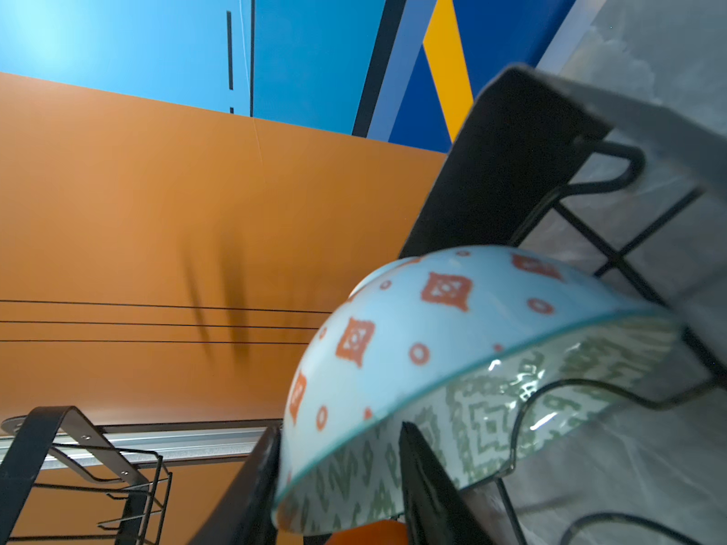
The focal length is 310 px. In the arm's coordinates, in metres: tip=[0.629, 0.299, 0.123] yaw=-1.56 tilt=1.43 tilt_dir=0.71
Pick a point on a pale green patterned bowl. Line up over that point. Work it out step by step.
Pale green patterned bowl: pixel (370, 381)
Where the gripper would land: (592, 429)
Offset right in the image ≈ 0.038 m, ignoring height (the point only appears left of the landing spot because of the viewpoint)
Offset up in the image ≈ 0.014 m
Image right, in the arm's axes = (cos(yaw), sin(yaw)) = (cos(-1.56), sin(-1.56)) = (0.011, -1.000)
Image up, in the arm's axes = (-sin(yaw), cos(yaw)) = (1.000, 0.011)
Move = offset right × image right + offset up × image up = 0.038 × (0.011, -1.000) + 0.014 × (1.000, 0.011) = (0.014, -0.038) m
Target = tip + move = (0.629, 0.299) + (0.014, -0.038) = (0.643, 0.261) m
Distance to move = √(0.014² + (-0.038)²) = 0.040 m
Lined up before moving (within 0.02 m)? 0.040 ≥ 0.02, so no
